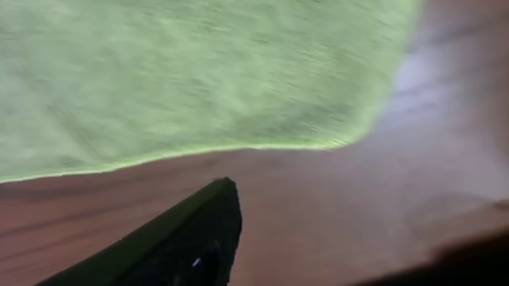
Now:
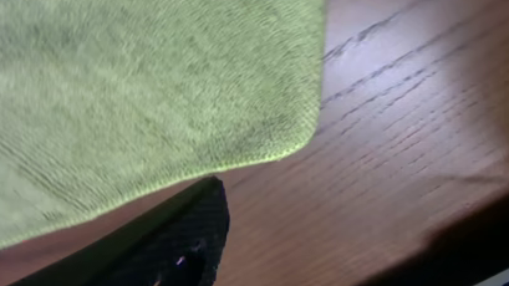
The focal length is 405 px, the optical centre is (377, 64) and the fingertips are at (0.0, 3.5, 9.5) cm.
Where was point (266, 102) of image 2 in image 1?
[329, 89]
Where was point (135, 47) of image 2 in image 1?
[207, 3]
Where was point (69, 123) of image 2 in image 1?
[113, 68]
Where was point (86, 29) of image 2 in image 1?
out of view
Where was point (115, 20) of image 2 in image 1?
out of view
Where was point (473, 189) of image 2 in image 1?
[498, 214]
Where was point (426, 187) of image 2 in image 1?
[453, 202]
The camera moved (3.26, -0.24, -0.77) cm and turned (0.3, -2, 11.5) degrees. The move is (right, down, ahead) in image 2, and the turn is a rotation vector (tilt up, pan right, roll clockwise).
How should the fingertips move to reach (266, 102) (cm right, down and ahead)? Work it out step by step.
In image 1: (329, 89)
Lens distortion: small
Corrected for the turn = (329, 89) rotated by (-0.3, 2, -11.5) degrees = (349, 99)
Parallax in x = 349 - 266 = 83 px
Pixels from centre = 349 - 377 = -28 px
Depth = (focal length * move right - pixels from centre * move ahead) / parallax = (405 * 3.26 - (-28) * (-0.77)) / 83 = (1320.3 - 21.56) / 83 = 1298.74 / 83 = 15.6 cm
Right of the camera = (x - centre x) * depth / focal length = (266 - 377) * 15.6 / 405 = -4.3 cm
Down from the camera = (y - centre y) * depth / focal length = (102 - 64) * 15.6 / 405 = 1.5 cm
From the fingertips = (right, down, depth) - fingertips = (-4.3, 1.5, 15.6) - (0.0, 3.5, 9.5) = (-4.3, -2.0, 6.1) cm
Is that point where the fingertips would close? no
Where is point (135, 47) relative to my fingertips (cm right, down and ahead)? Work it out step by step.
In image 1: (207, 3)
Lens distortion: small
Corrected for the turn = (207, 3) rotated by (-0.3, 2, -11.5) degrees = (215, 39)
Parallax in x = 215 - 135 = 80 px
Pixels from centre = 215 - 377 = -162 px
Depth = (focal length * move right - pixels from centre * move ahead) / parallax = (405 * 3.26 - (-162) * (-0.77)) / 80 = (1320.3 - 124.74) / 80 = 1195.56 / 80 = 14.9 cm
Right of the camera = (x - centre x) * depth / focal length = (135 - 377) * 14.9 / 405 = -8.9 cm
Down from the camera = (y - centre y) * depth / focal length = (47 - 64) * 14.9 / 405 = -0.6 cm
From the fingertips = (right, down, depth) - fingertips = (-8.9, -0.6, 14.9) - (0.0, 3.5, 9.5) = (-8.9, -4.1, 5.4) cm
Is that point where the fingertips would close? no
